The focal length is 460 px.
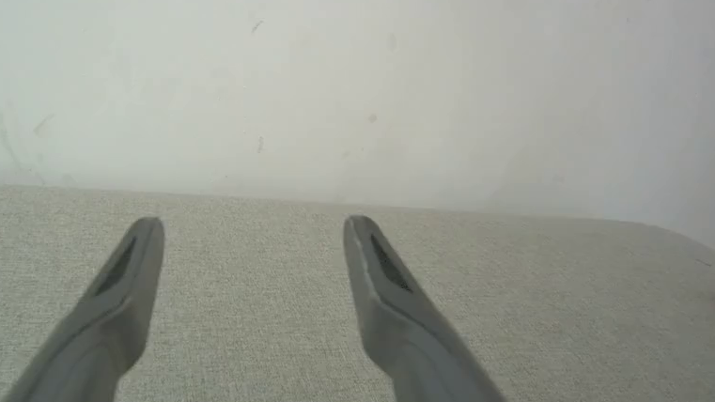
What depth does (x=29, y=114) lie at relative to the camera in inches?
16.14

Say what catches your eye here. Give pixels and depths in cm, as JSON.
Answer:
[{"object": "wall", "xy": [235, 6], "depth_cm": 42.2}]

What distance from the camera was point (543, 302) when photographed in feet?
1.202

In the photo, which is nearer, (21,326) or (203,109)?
(21,326)

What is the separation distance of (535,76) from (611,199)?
11.28 inches

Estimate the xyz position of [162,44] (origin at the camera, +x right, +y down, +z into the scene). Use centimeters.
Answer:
(-18.9, -15.3, 41.8)

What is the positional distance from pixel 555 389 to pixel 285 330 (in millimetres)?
155

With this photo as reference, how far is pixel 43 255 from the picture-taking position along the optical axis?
0.260 metres

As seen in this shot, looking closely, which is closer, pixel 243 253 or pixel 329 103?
pixel 243 253

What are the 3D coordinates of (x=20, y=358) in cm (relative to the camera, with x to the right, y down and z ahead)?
(-15.6, 7.5, 19.6)

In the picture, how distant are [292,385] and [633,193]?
716mm

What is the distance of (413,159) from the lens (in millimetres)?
604

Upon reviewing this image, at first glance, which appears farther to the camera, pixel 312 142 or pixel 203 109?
pixel 312 142

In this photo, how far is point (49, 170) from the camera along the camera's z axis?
450 millimetres

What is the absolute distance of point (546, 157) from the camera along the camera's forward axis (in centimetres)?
67.8

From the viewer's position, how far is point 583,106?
0.647 metres

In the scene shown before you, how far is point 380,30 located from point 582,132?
0.342 meters

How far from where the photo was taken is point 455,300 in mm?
336
